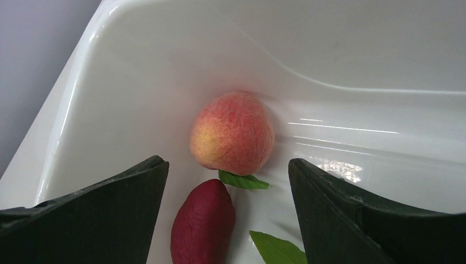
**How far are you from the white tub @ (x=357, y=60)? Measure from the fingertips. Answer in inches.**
3.7 inches

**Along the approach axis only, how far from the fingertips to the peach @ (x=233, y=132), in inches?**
1.1 inches

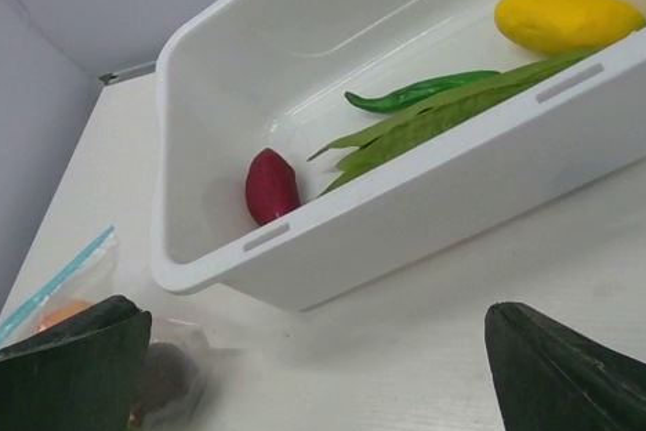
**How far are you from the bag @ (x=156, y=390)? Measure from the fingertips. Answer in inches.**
17.5 inches

